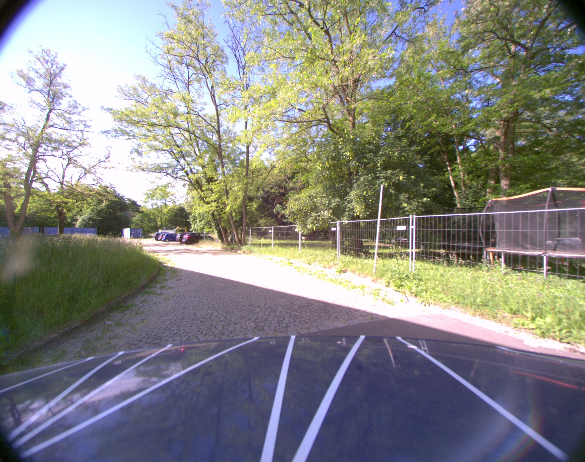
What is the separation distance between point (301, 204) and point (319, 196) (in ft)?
4.05

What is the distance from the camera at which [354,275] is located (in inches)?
284

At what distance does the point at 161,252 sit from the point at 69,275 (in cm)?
1578

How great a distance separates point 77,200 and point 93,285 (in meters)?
29.4

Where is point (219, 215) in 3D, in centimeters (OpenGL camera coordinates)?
(-679, 165, -1880)

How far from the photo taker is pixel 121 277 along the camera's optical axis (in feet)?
19.9

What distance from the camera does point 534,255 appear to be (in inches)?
276

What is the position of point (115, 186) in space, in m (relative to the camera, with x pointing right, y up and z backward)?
(-24.30, 6.33, -28.09)

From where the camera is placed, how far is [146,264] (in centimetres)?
878

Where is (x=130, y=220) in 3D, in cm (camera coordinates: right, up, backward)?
(-4883, 375, -6135)

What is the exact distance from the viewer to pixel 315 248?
20.0 m

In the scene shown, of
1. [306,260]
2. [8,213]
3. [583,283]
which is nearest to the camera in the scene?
[583,283]

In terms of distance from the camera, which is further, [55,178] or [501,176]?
[55,178]

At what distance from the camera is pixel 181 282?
23.4ft

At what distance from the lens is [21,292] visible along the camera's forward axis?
3833 millimetres

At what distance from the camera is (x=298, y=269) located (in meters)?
9.37

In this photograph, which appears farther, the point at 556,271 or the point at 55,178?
the point at 55,178

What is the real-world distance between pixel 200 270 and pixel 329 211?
6.53m

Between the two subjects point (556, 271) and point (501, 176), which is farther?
point (501, 176)

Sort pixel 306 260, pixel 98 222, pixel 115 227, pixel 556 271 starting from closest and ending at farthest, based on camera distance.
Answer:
1. pixel 556 271
2. pixel 306 260
3. pixel 98 222
4. pixel 115 227

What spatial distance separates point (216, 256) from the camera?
14897 mm

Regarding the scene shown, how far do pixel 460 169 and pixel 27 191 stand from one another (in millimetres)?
33493

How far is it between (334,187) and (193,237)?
80.1 ft
